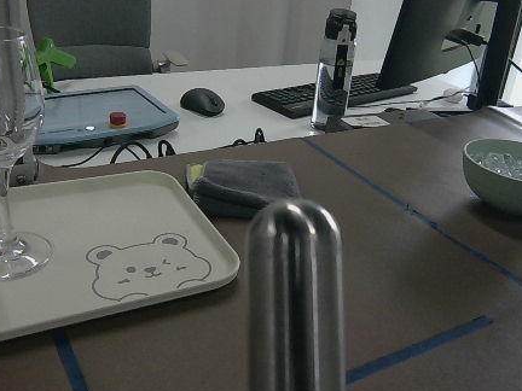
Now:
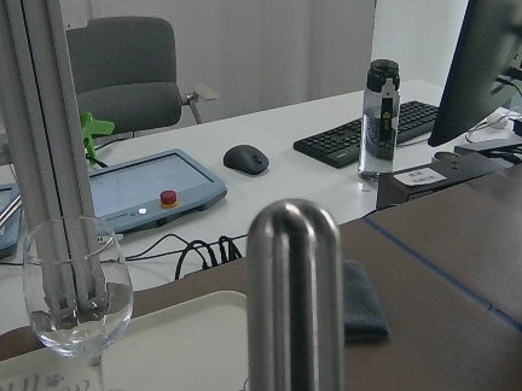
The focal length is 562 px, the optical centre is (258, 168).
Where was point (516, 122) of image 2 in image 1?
[470, 96]
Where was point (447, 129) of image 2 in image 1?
[393, 80]
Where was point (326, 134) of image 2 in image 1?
[285, 90]
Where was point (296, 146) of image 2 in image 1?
[254, 97]
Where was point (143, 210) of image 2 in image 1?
[90, 127]
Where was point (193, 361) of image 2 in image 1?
[108, 219]
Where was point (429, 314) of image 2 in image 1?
[346, 206]
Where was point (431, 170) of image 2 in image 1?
[378, 118]
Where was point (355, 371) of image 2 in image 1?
hidden
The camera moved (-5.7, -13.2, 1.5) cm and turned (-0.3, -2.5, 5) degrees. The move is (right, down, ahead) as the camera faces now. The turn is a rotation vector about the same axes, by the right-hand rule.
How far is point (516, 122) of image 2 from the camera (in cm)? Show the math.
Match in image 1: (470, 96)
Lens distortion: small
Without the rotation = (470, 96) rotated by (0.3, 2.5, -5) degrees = (491, 72)
Disparity in y = 72 − 122 = -50 px
Pixels from centre = 72 − 168 = -96 px
Depth = (focal length × move down − pixels from centre × move ahead) / disparity = (562 × (-13.2) − (-96) × 1.5) / (-50) = (-7418.4 − (-144)) / (-50) = -7274.4 / (-50) = 145.5 cm
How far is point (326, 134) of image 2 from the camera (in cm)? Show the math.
Match in image 1: (285, 90)
Lens distortion: small
Without the rotation = (285, 90) rotated by (0.3, 2.5, -5) degrees = (303, 84)
Disparity in y = 84 − 134 = -50 px
Pixels from centre = 84 − 168 = -84 px
Depth = (focal length × move down − pixels from centre × move ahead) / disparity = (562 × (-13.2) − (-84) × 1.5) / (-50) = (-7418.4 − (-126)) / (-50) = -7292.4 / (-50) = 145.8 cm
